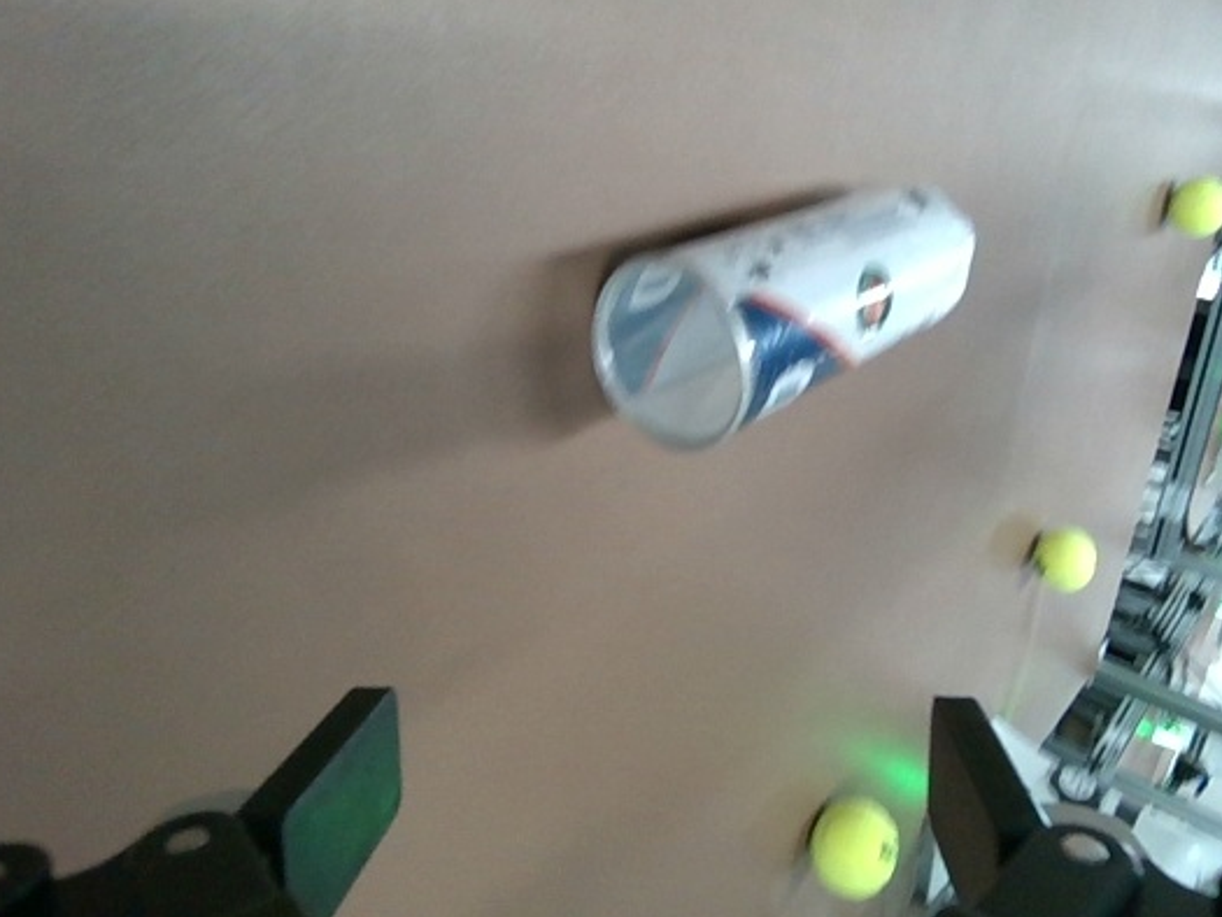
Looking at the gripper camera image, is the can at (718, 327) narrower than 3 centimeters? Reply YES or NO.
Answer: NO
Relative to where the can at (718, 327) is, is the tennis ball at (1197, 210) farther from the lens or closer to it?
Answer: farther
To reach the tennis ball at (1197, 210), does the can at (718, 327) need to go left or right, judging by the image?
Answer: right
